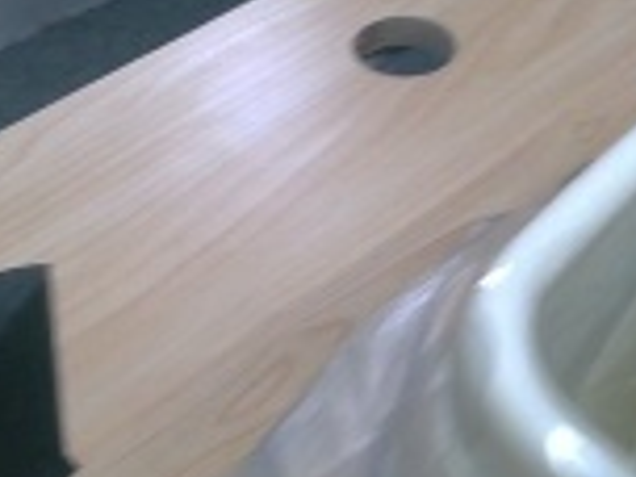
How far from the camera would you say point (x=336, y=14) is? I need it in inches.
It's about 18.1 inches away.
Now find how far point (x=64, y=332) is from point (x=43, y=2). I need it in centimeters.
Roughly 133.4 centimeters.
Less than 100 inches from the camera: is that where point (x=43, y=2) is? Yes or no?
Yes.
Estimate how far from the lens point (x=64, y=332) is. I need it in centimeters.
Point (x=64, y=332) sits about 32.8 centimeters away.
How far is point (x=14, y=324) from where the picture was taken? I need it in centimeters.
I'd estimate 8.5 centimeters.
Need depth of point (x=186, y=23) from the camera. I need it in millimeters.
Point (x=186, y=23) sits about 1477 millimeters away.
